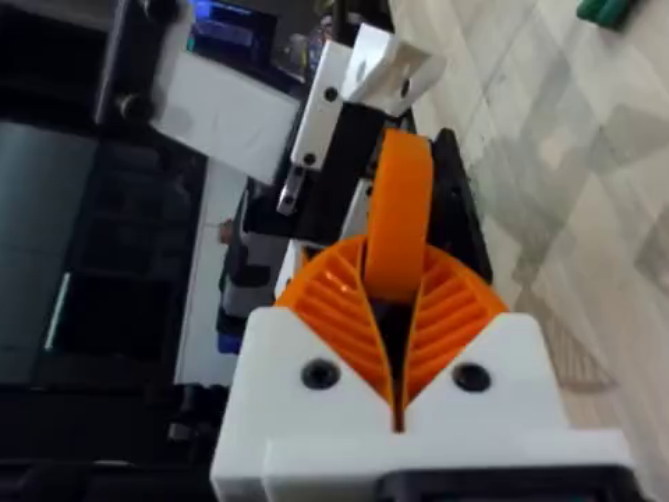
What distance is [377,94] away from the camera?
271mm

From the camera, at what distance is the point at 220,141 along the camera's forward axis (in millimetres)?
324

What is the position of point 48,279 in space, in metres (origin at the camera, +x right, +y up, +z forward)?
(-1.670, -0.166, 3.205)

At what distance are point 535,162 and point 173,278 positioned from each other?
3.23 metres

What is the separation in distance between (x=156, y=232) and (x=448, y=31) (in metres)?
3.12

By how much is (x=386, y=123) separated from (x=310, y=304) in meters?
0.18

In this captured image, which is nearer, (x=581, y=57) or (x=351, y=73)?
(x=351, y=73)

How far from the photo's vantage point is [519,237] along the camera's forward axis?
1.285ft

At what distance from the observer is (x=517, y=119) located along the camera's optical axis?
0.41m

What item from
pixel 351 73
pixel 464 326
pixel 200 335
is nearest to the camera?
pixel 464 326

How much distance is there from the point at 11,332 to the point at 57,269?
0.41 metres

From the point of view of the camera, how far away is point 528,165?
0.39 metres

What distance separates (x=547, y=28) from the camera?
391 mm

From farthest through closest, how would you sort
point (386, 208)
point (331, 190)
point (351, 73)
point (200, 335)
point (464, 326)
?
point (200, 335), point (331, 190), point (351, 73), point (386, 208), point (464, 326)

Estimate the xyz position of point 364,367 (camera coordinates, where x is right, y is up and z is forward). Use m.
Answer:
(0.007, -0.028, 0.126)

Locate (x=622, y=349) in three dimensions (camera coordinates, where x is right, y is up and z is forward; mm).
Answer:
(165, -57, 283)

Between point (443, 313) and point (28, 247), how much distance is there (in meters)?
3.57

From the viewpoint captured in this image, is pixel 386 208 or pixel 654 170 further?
pixel 654 170

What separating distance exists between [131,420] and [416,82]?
1512mm

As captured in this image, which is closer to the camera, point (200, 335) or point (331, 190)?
point (331, 190)

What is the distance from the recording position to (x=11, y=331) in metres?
3.08

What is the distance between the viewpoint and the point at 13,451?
1.40 metres

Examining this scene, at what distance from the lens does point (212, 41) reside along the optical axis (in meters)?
1.50
